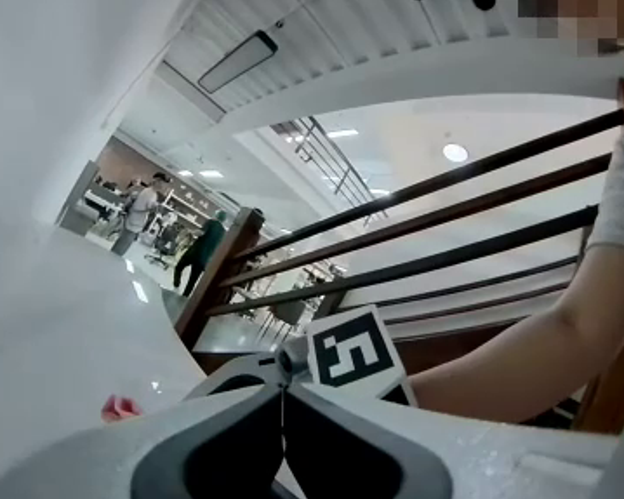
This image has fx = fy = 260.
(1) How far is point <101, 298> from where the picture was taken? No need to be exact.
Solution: About 0.4 m
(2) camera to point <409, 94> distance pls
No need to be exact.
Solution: About 1.6 m
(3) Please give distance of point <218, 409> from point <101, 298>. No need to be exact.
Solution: About 0.5 m
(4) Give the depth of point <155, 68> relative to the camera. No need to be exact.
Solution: About 2.7 m
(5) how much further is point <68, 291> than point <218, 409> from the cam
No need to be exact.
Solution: About 0.3 m
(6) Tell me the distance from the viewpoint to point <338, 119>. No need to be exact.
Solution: About 4.8 m
